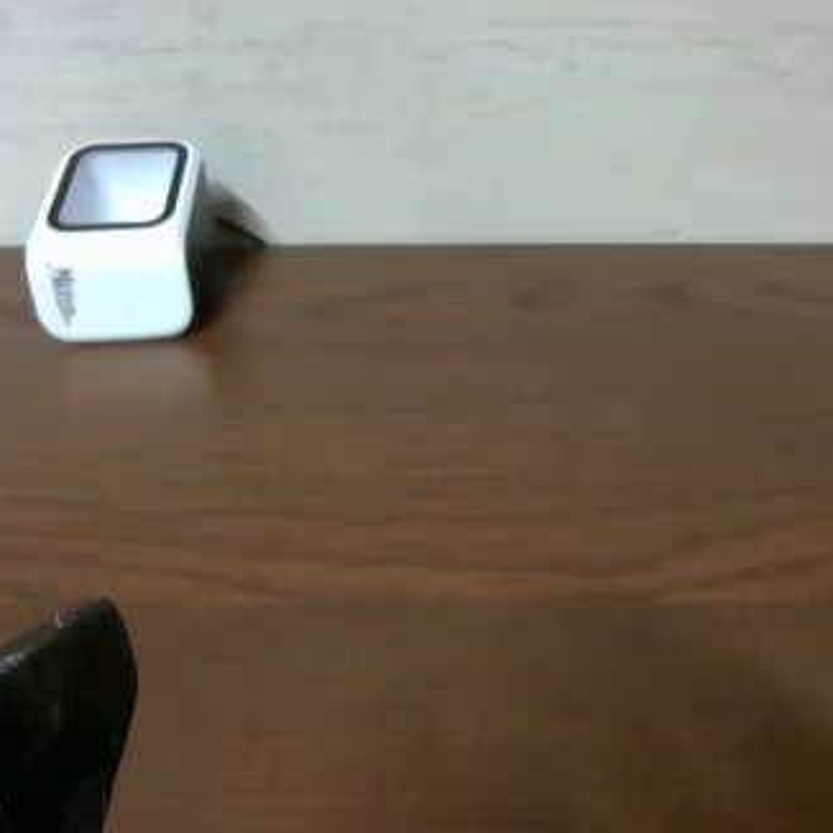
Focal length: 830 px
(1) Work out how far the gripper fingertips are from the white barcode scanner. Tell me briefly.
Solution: Close to 446 mm.
